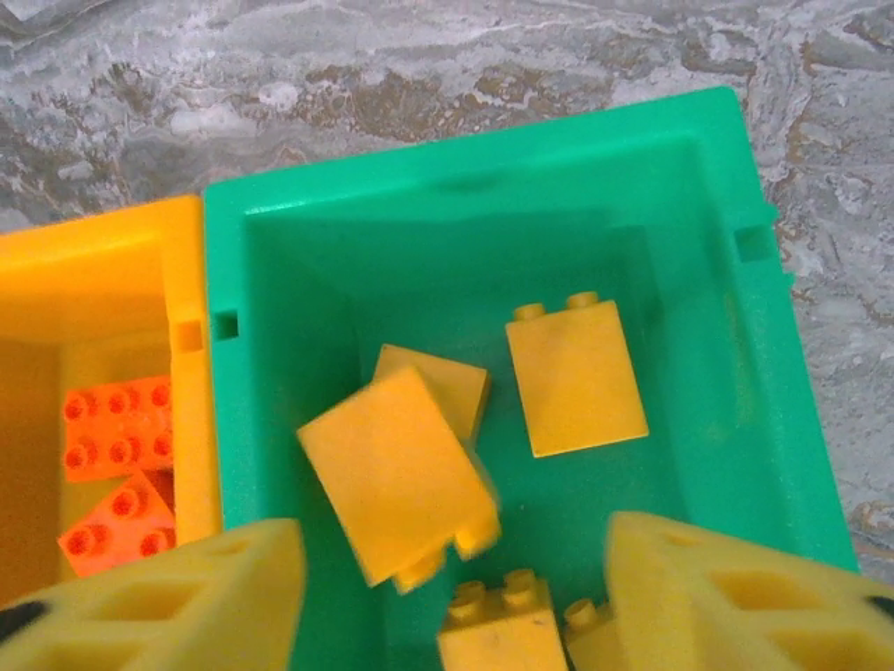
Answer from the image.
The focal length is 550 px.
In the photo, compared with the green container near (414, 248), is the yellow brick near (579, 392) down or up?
down
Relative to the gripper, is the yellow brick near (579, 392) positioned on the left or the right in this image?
right
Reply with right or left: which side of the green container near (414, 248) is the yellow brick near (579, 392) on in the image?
right
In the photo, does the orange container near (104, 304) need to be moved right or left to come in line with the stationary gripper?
right
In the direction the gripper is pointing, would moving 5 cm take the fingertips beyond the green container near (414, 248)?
no
